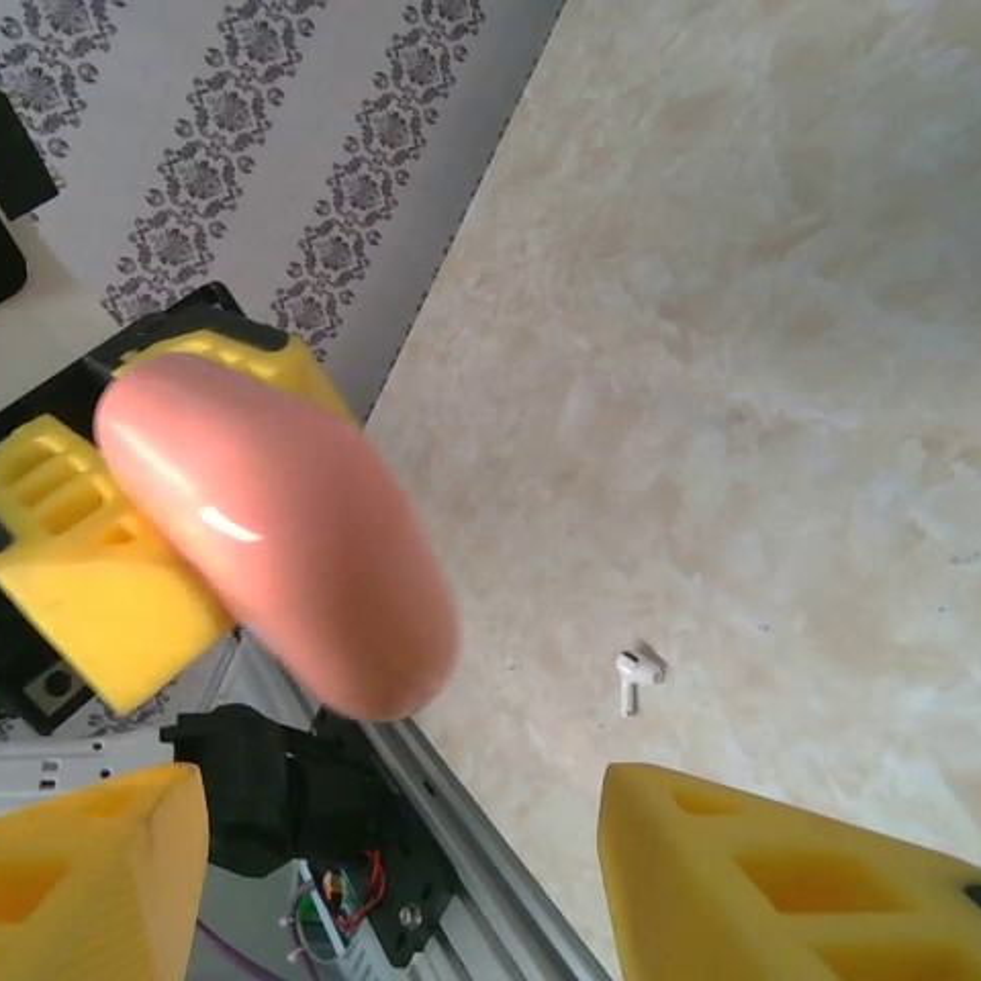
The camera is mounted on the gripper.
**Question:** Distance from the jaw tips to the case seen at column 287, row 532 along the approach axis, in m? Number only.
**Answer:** 0.013

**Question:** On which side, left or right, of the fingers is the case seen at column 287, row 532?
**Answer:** left

